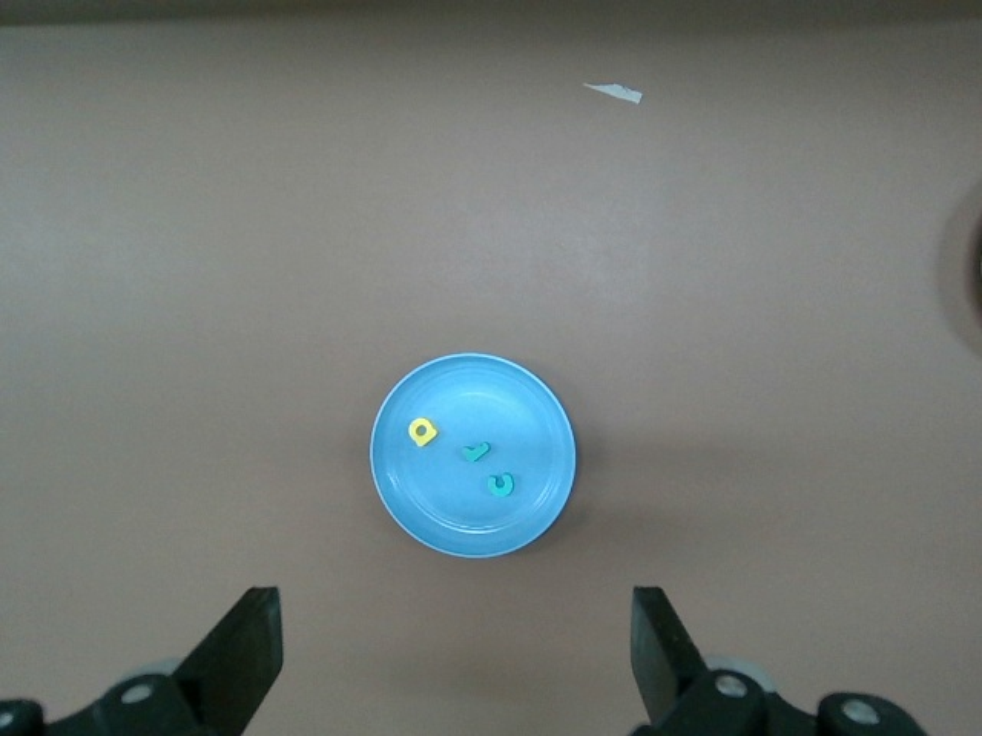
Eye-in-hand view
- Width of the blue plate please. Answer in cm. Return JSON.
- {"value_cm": 19.7}
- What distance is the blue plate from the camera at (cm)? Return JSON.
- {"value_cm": 59.1}
